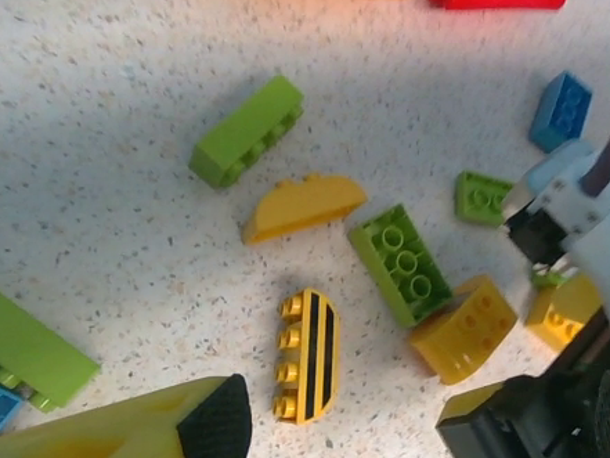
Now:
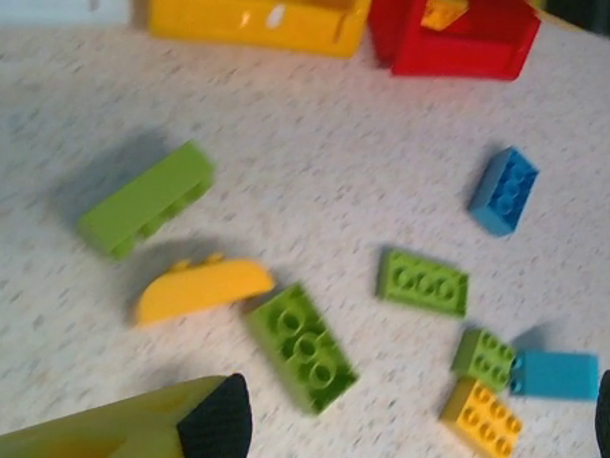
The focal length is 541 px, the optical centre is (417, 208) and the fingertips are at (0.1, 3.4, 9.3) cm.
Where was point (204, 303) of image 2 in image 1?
[308, 217]
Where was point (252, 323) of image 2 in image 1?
[350, 238]
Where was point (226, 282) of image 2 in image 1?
[327, 196]
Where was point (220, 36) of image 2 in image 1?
out of view
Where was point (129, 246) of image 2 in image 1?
[236, 173]
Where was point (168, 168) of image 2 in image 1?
[264, 97]
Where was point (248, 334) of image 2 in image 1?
[347, 249]
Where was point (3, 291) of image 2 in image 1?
[140, 215]
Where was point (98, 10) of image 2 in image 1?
out of view
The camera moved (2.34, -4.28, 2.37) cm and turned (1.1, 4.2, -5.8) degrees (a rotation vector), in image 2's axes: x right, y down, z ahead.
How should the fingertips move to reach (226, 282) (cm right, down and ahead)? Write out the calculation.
Same point in image 1: (327, 196)
Lens distortion: small
With the camera's turn undone = (327, 196) rotated by (-1.1, -4.2, 5.8) degrees = (287, 195)
Parallax in y = 195 − 282 = -87 px
Pixels from centre = 195 − 208 = -13 px
Depth = (focal length × move down − pixels from centre × move ahead) ÷ parallax = (541 × (-4.28) − (-13) × 2.37) ÷ (-87) = (-2315.48 − (-30.81)) ÷ (-87) = -2284.67 ÷ (-87) = 26.3 cm
Right of the camera ≈ -9.4 cm
Down from the camera ≈ 3.7 cm
Offset = (right, down, depth) − fingertips = (-9.4, 3.7, 26.3) − (0.1, 3.4, 9.3) = (-9.5, 0.3, 17.0) cm
Is that point where the fingertips would close? no
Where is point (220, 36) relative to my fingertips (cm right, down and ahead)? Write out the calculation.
Same point in image 1: out of view, so can't triangulate
Estimated depth ≈ 28.9 cm
Right of the camera = (x − centre x) × depth ÷ focal length = (220 − 417) × 28.9 ÷ 541 = -10.5 cm
Down from the camera = (y − centre y) × depth ÷ focal length = (36 − 208) × 28.9 ÷ 541 = -9.2 cm
Offset = (right, down, depth) − fingertips = (-10.5, -9.2, 28.9) − (0.1, 3.4, 9.3) = (-10.6, -12.6, 19.6) cm
Is that point where the fingertips would close? no
